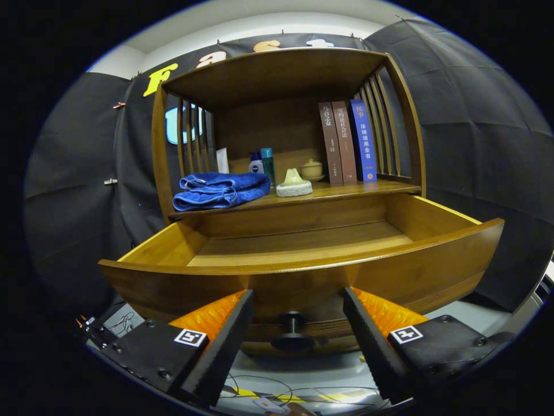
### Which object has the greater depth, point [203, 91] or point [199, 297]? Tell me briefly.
Between point [203, 91] and point [199, 297], the greater distance from the camera belongs to point [203, 91].

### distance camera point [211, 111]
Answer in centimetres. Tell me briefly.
Seen from the camera, point [211, 111] lies at a depth of 62.1 cm.

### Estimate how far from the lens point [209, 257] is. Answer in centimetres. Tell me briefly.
Relative to the camera, point [209, 257] sits at a depth of 39.7 cm.

